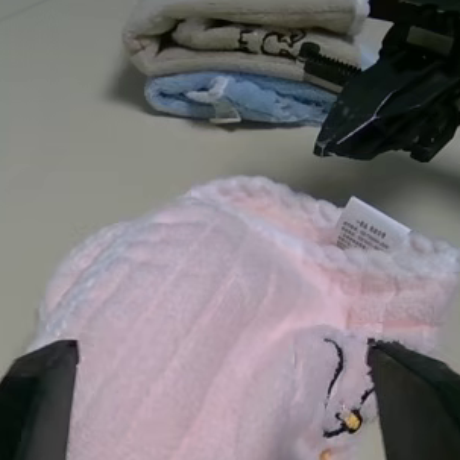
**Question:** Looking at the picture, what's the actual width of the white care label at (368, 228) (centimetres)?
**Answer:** 1.5 cm

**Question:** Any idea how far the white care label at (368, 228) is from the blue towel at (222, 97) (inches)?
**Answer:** 8.8 in

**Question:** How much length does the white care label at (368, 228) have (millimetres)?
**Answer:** 23 mm

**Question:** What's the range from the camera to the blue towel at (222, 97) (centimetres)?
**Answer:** 41.3 cm

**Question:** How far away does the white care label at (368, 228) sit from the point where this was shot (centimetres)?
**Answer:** 22.3 cm

